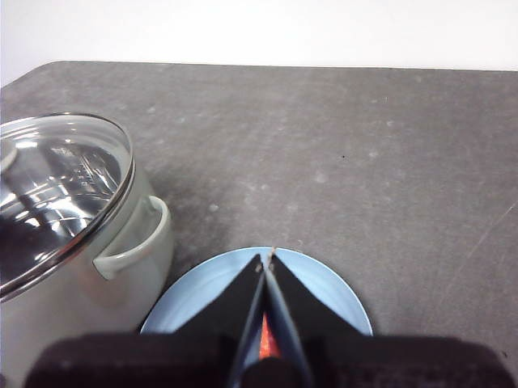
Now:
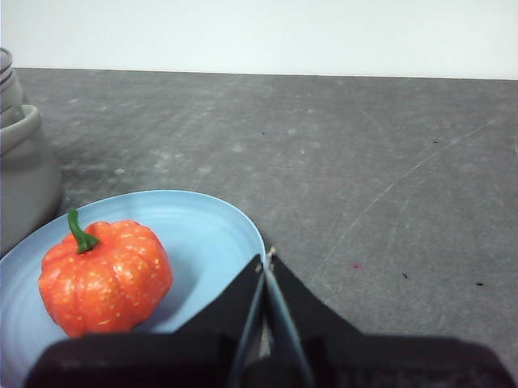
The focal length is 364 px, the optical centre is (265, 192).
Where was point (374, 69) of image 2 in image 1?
[456, 61]
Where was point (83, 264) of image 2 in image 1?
hidden
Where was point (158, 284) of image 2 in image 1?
hidden
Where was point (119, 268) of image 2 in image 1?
hidden
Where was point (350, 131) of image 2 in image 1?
[435, 154]
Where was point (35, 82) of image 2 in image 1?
[108, 82]
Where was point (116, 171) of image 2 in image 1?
[210, 208]
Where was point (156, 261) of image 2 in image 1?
hidden
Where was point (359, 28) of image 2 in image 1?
[443, 18]
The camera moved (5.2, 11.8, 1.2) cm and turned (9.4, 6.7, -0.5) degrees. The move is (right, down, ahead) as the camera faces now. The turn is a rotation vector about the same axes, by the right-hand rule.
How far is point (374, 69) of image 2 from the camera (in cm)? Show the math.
Match in image 1: (456, 61)
Lens distortion: small
With the camera's turn undone = (456, 61) rotated by (-9.4, -6.7, 0.5) degrees = (399, 131)
Shift in y = 131 − 69 = 62 px
Pixels from centre = 131 − 192 = -61 px
Depth = (focal length × move down − pixels from centre × move ahead) / shift = (364 × 11.8 − (-61) × 1.2) / 62 = (4295.2 − (-73.2)) / 62 = 4368.4 / 62 = 70.5 cm
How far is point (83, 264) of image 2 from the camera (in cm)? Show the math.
Match in image 1: hidden, so can't triangulate
Depth ≈ 22.3 cm
